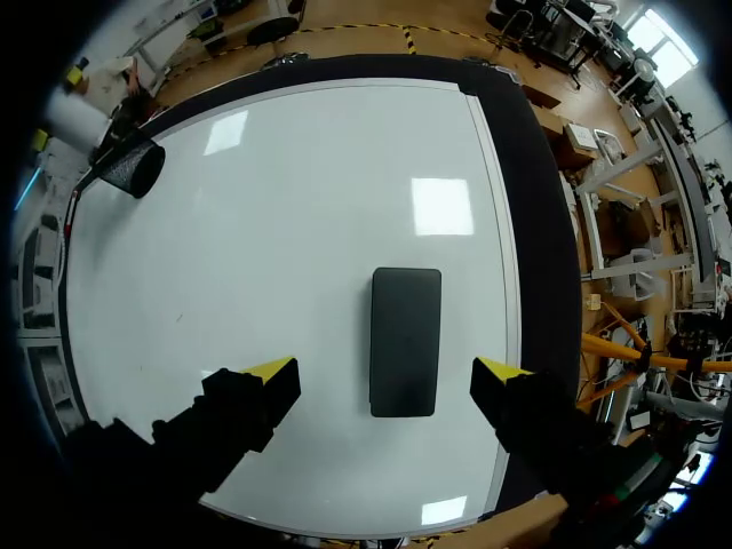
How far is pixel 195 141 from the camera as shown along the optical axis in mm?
206

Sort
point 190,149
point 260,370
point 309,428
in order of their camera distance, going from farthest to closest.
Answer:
point 190,149 > point 309,428 > point 260,370

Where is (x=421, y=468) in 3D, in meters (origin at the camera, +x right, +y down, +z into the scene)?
(0.042, 0.196, 0.184)

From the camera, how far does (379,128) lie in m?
0.214

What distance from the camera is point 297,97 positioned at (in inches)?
8.51

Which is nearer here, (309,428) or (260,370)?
(260,370)

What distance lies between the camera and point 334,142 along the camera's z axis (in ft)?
0.691

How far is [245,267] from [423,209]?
0.556 feet

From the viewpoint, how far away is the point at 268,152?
207 millimetres

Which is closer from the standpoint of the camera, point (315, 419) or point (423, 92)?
point (315, 419)

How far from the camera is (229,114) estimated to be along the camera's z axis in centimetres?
21.1

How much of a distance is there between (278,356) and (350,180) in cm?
17.0

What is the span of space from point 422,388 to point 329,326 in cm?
8.9

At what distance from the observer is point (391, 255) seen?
0.660 feet

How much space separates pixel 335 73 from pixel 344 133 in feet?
0.380

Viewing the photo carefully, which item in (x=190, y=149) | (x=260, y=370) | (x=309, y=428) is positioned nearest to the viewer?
(x=260, y=370)

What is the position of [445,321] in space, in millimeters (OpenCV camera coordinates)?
(56, 40, 198)

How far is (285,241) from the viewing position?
0.199 metres

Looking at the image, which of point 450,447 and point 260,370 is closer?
point 260,370

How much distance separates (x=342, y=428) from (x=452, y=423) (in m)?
0.103

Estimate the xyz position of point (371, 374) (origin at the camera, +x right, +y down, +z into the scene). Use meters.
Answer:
(-0.006, 0.069, 0.156)

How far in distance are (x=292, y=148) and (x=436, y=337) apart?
219mm

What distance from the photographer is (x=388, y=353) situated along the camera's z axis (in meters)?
0.156
